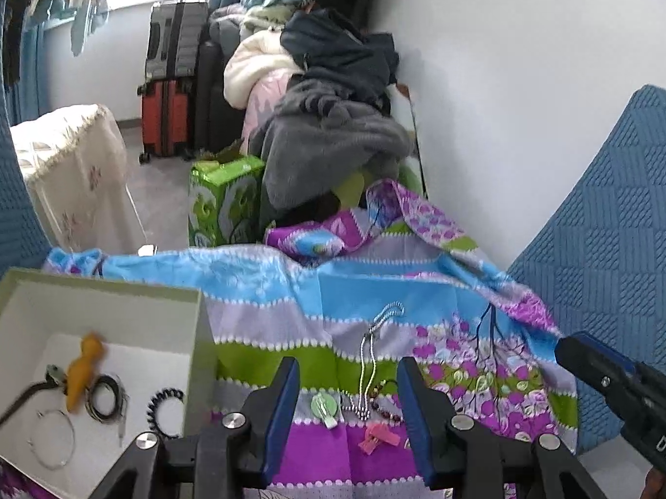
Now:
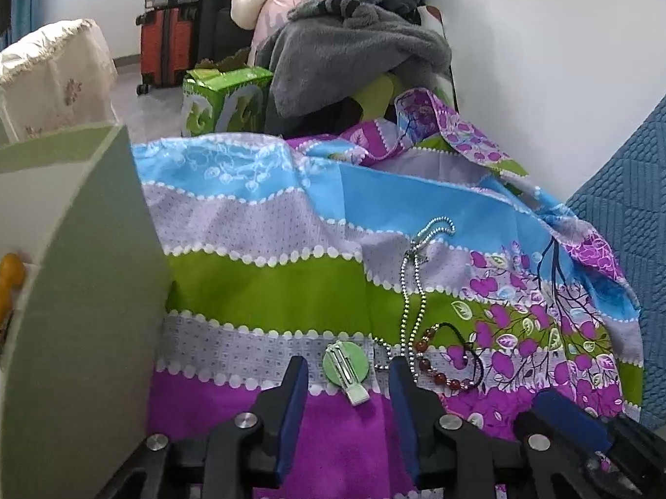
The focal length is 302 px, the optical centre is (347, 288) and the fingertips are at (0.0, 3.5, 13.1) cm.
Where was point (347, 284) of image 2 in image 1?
[323, 361]
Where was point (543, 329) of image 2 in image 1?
[471, 377]
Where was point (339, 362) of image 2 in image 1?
[319, 405]
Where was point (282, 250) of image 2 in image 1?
[284, 340]
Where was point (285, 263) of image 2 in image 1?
[286, 348]
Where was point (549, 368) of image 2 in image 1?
[477, 405]
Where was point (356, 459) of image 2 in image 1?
[331, 461]
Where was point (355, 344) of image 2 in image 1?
[329, 395]
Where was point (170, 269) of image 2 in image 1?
[216, 352]
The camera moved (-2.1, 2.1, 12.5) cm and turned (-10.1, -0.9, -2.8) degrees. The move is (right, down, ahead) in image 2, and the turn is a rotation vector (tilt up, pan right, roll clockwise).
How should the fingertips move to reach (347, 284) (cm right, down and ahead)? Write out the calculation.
In image 1: (323, 361)
Lens distortion: small
With the camera's turn undone = (323, 361) rotated by (10.1, 0.9, 2.8) degrees = (326, 305)
Disparity in x = 326 - 347 = -21 px
Pixels from centre = 326 - 347 = -21 px
Depth = (focal length * move right - pixels from centre * move ahead) / disparity = (302 * (-2.1) - (-21) * 12.5) / (-21) = (-634.2 - (-262.5)) / (-21) = -371.7 / (-21) = 17.7 cm
Right of the camera = (x - centre x) * depth / focal length = (347 - 347) * 17.7 / 302 = 0.0 cm
Down from the camera = (y - centre y) * depth / focal length = (284 - 288) * 17.7 / 302 = -0.2 cm
From the fingertips = (right, down, depth) - fingertips = (0.0, -0.2, 17.7) - (0.0, 3.5, 13.1) = (0.0, -3.7, 4.6) cm
Between the fingers? no
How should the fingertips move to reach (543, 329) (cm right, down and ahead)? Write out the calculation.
In image 1: (471, 377)
Lens distortion: too large to triangulate
Estimated depth ~ 22.8 cm
Right of the camera ~ 17.7 cm
Down from the camera ~ 3.7 cm
From the fingertips = (right, down, depth) - fingertips = (17.7, 3.7, 22.8) - (0.0, 3.5, 13.1) = (17.7, 0.2, 9.7) cm
Between the fingers? no
